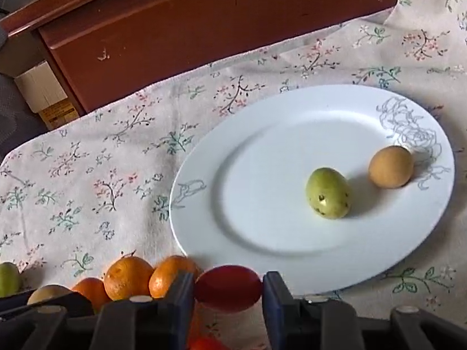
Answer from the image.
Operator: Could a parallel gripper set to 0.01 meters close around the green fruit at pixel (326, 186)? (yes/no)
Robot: no
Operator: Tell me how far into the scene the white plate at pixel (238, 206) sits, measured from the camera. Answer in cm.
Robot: The camera is 30.1 centimeters from the white plate at pixel (238, 206).
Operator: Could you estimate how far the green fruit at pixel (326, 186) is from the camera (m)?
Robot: About 0.253 meters.
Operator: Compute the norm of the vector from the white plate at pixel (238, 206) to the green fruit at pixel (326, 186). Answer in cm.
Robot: They're about 7.3 centimeters apart.
